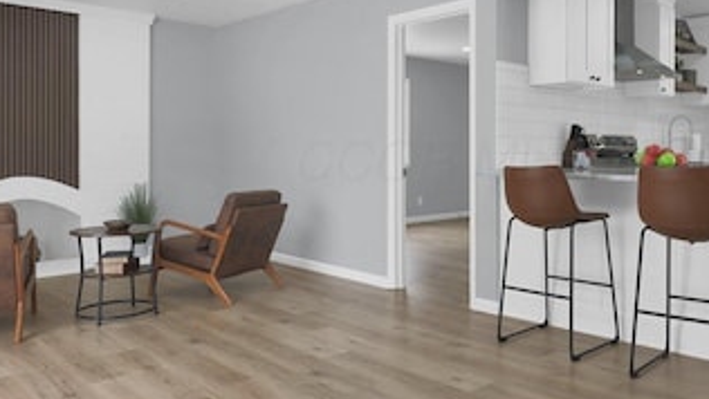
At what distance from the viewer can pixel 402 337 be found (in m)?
4.17

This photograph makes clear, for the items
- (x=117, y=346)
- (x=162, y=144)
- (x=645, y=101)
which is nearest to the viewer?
(x=117, y=346)

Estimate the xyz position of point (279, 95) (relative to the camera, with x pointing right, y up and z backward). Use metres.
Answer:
(-0.72, 1.06, -6.80)

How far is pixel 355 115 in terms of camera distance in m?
5.86

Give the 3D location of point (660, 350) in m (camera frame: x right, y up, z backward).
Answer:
(1.74, -0.86, -3.65)

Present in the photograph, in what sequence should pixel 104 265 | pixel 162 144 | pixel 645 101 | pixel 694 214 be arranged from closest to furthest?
pixel 694 214 < pixel 104 265 < pixel 645 101 < pixel 162 144

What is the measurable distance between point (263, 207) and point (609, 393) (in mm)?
2957

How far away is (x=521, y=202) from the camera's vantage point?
12.5ft

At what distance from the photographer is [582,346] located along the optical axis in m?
3.82

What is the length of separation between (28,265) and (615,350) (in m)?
3.68

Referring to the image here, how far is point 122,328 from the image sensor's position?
4622 mm

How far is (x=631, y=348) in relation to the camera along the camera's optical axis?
350cm

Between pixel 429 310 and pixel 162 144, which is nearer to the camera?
pixel 429 310

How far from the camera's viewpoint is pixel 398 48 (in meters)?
5.42

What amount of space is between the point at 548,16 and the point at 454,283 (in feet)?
7.78

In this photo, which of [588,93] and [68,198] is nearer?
[588,93]

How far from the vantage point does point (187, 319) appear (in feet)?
15.7

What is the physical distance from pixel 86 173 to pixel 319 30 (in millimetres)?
2780

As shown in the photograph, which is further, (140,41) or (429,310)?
(140,41)

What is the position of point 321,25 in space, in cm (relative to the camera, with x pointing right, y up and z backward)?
(-28, 162, -619)

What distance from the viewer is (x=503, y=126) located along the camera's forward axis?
4646mm

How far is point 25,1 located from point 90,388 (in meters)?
4.51

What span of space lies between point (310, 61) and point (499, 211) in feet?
8.78
